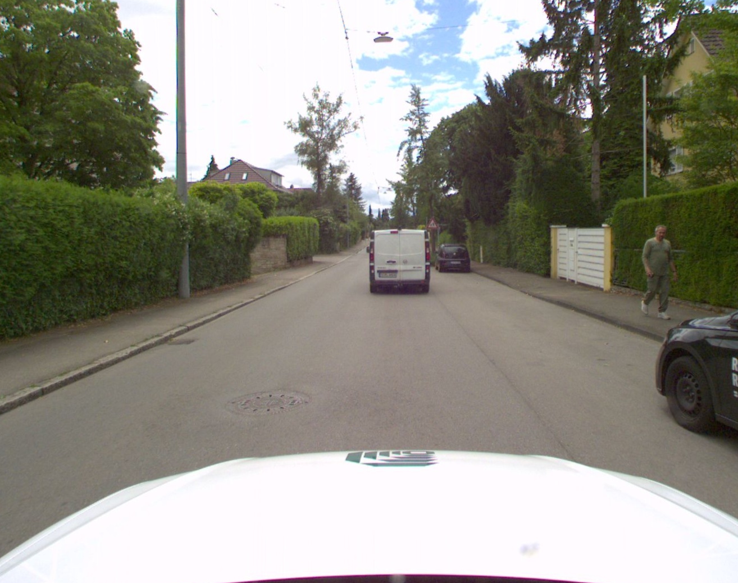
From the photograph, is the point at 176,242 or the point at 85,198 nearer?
the point at 85,198

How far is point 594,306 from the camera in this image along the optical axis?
465 inches

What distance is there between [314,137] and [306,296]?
42483 millimetres

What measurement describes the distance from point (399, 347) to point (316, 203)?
50.5 m

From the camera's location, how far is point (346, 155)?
56426mm

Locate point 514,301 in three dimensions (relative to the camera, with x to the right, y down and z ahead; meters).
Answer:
(3.76, 0.22, 14.03)

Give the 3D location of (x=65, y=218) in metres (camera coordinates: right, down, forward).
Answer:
(-5.01, -1.21, 9.08)

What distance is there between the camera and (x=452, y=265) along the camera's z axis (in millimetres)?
27849

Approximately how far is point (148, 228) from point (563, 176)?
14.9 meters

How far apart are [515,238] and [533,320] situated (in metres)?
15.8

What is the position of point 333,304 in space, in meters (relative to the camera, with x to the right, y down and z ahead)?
(-0.87, 0.29, 13.55)

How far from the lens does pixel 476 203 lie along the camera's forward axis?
30.7 metres

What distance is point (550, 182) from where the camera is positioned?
20.3 meters

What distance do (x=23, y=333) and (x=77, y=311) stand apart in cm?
145

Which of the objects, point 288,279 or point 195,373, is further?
point 288,279

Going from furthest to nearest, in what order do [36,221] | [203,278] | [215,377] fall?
[203,278] → [36,221] → [215,377]

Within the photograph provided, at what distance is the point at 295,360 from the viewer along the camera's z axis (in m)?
7.14

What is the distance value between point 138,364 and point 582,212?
17.3m

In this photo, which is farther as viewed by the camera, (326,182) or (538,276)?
(326,182)

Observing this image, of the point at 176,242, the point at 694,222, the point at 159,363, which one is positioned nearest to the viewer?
the point at 159,363

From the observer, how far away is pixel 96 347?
827 cm

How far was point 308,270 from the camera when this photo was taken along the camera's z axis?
96.2 feet

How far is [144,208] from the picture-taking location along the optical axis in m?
11.9
